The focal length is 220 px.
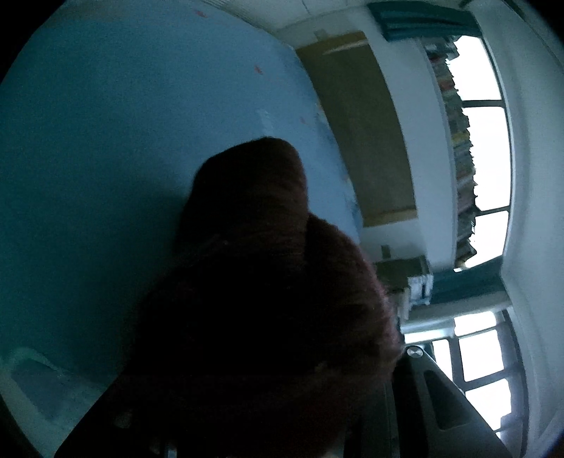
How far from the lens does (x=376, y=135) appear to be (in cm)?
139.8

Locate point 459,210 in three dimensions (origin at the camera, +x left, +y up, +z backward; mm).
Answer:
(-1596, 258, -1499)

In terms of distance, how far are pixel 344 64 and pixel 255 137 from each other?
1.398 meters

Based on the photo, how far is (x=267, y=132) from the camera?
450 millimetres

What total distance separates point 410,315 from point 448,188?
1.229m

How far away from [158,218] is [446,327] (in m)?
2.560

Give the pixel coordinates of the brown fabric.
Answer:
(264,299)

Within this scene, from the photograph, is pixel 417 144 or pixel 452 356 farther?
pixel 452 356

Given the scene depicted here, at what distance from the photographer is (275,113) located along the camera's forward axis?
1.701ft

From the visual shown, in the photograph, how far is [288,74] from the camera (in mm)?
723

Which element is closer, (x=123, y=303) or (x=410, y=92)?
(x=123, y=303)

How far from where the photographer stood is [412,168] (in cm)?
146.5

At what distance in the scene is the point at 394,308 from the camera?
66.98 inches

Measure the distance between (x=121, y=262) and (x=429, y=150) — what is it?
1.896 metres

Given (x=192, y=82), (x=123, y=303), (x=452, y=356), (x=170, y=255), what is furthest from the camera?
(x=452, y=356)

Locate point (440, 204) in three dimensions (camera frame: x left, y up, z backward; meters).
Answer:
(-1.356, 0.301, -1.530)

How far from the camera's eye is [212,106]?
11.33 inches

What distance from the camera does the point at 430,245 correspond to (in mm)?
1751
